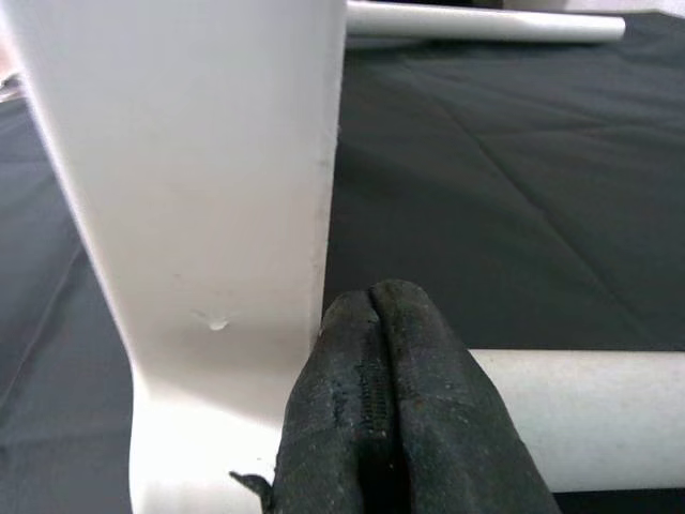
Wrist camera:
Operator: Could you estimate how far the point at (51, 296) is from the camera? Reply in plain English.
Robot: From the lens, the point at (51, 296) is about 0.183 metres away.
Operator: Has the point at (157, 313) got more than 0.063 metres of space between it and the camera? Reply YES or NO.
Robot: YES
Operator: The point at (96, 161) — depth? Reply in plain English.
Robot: The point at (96, 161) has a depth from the camera of 0.063 metres.
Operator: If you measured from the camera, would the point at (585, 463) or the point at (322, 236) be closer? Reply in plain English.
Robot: Out of the point at (585, 463) and the point at (322, 236), closest to the camera is the point at (322, 236).
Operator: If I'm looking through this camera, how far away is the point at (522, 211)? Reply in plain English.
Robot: Seen from the camera, the point at (522, 211) lies at a depth of 0.269 metres.
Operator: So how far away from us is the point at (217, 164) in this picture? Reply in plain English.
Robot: The camera is separated from the point at (217, 164) by 0.065 metres.
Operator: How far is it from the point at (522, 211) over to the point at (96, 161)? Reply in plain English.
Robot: Straight-line distance, the point at (522, 211) to the point at (96, 161): 0.252 metres.
